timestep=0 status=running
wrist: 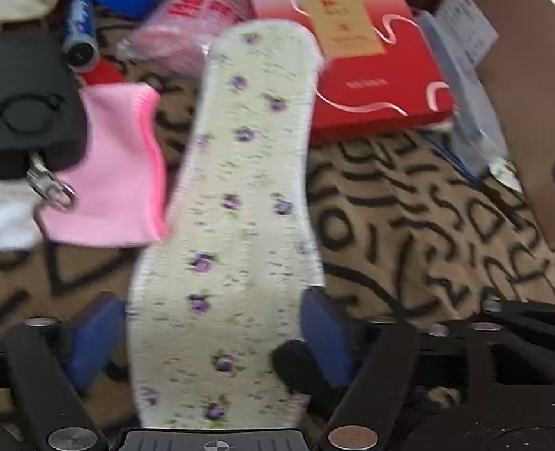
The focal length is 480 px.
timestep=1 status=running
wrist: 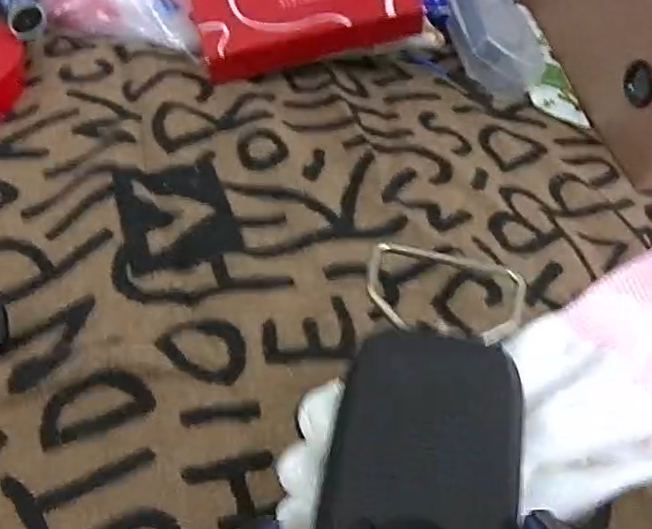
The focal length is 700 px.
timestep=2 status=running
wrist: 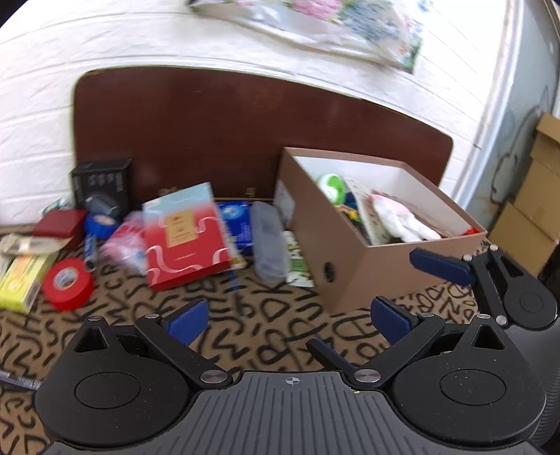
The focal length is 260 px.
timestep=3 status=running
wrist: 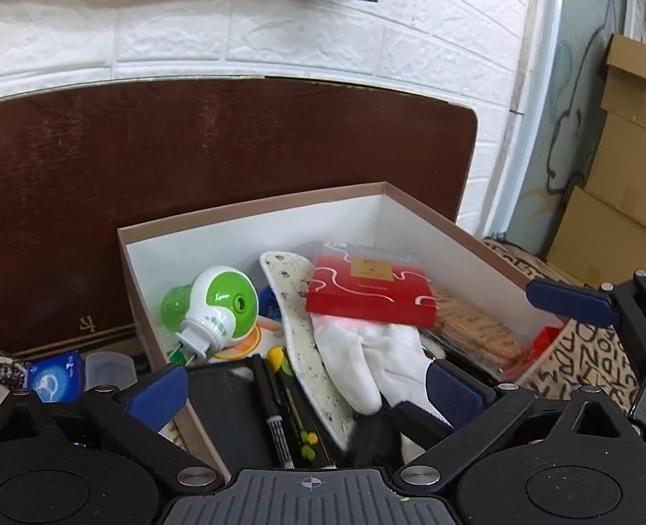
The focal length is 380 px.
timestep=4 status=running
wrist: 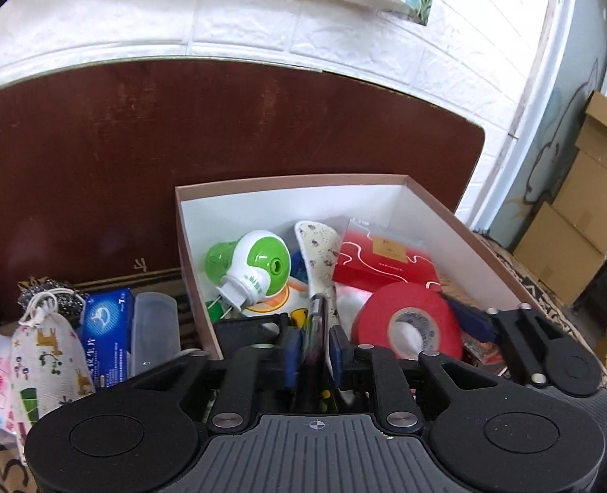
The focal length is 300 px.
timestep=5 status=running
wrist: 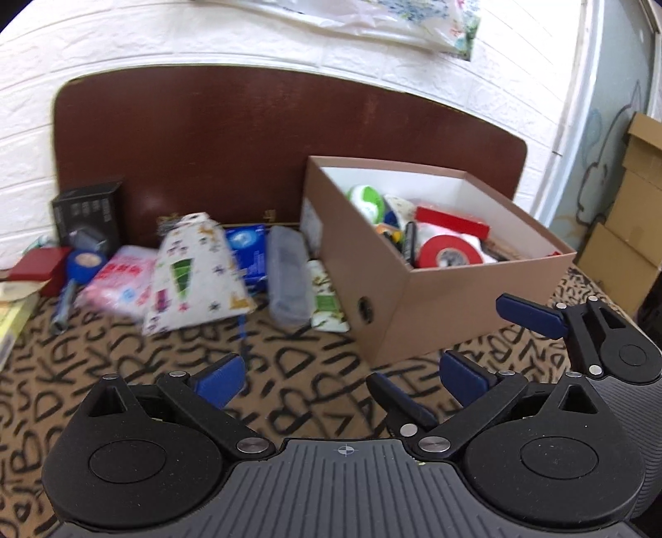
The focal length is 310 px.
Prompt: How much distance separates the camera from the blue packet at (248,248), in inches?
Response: Estimated at 14.5 in.

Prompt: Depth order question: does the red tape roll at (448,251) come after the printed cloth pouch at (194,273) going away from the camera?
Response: Yes.

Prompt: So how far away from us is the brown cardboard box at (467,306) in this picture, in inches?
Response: The depth is 11.3 in.

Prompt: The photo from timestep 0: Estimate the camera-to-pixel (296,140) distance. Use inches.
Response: Depth: 8.4 in.

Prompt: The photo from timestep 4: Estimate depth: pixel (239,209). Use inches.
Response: I'd estimate 12.0 in.

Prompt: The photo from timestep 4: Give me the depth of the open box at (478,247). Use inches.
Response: The camera is 12.2 in from the open box at (478,247).

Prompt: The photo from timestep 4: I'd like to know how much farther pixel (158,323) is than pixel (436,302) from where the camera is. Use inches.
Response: Just about 2.5 in.

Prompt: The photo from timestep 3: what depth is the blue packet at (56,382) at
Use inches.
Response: The camera is 9.7 in from the blue packet at (56,382).

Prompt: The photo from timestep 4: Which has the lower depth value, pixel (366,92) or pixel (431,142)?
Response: I'd say pixel (366,92).

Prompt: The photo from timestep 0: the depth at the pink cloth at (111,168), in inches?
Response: Somewhere near 7.4 in.

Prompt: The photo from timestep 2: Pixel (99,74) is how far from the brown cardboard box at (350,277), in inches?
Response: That's roughly 18.3 in.

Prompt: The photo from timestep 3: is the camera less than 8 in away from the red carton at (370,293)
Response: No.

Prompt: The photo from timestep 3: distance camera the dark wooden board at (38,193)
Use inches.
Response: Roughly 9.2 in from the viewpoint.

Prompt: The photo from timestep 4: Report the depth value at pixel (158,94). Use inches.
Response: I'd say 8.2 in.

